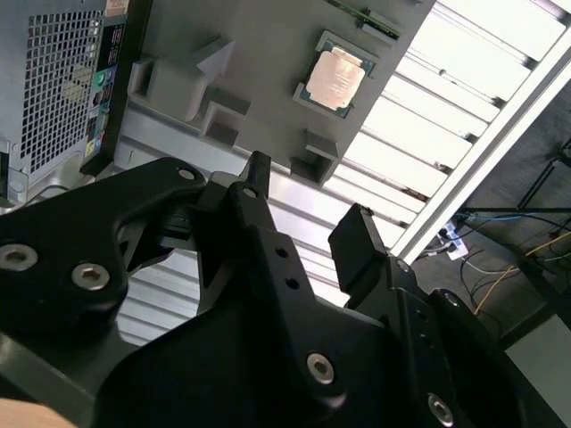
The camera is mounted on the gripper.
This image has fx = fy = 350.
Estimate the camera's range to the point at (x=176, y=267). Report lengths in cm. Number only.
46.7
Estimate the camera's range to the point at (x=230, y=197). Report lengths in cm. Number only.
10.8
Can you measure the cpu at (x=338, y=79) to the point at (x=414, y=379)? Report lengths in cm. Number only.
28.7
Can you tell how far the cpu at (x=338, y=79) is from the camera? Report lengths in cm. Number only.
31.3
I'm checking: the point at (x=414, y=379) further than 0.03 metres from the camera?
yes
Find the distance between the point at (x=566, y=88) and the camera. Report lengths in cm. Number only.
110.3
